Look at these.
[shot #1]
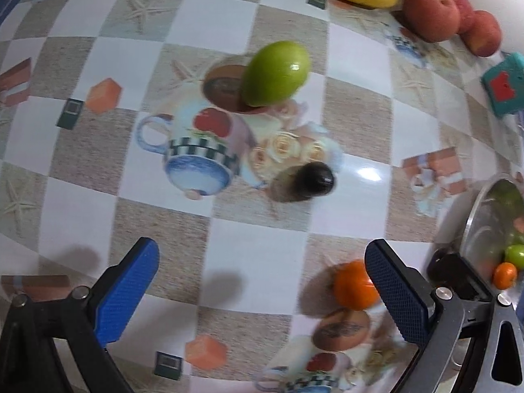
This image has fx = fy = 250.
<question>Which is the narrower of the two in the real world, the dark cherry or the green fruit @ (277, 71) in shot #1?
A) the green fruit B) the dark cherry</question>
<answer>B) the dark cherry</answer>
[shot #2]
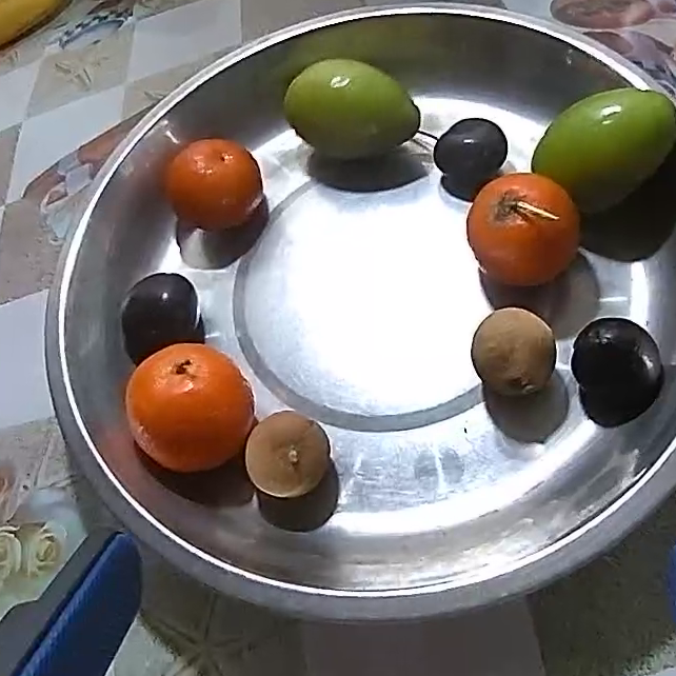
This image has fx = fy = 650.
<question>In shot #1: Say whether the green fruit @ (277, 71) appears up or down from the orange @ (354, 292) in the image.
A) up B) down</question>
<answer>A) up</answer>
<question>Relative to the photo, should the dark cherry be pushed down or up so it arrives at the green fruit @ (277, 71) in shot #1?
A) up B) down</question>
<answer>A) up</answer>
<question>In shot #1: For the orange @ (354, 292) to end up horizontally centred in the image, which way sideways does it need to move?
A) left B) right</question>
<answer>A) left</answer>
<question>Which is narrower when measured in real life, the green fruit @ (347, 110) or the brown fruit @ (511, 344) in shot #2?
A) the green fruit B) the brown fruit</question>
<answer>B) the brown fruit</answer>
